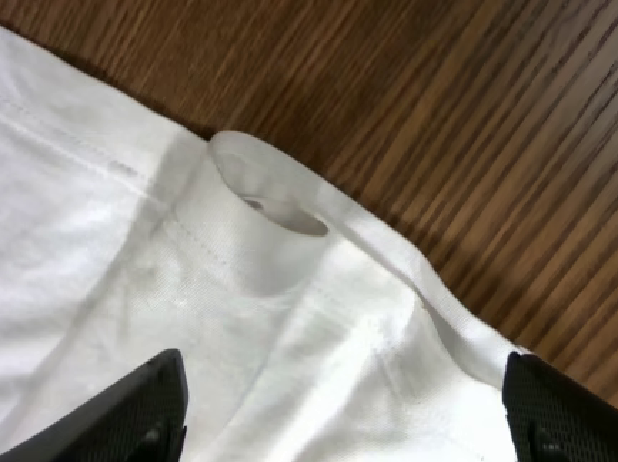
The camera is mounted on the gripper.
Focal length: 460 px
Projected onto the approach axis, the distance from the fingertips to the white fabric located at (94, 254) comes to 5.1 cm.
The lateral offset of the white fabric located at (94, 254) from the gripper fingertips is 8.1 cm to the left.
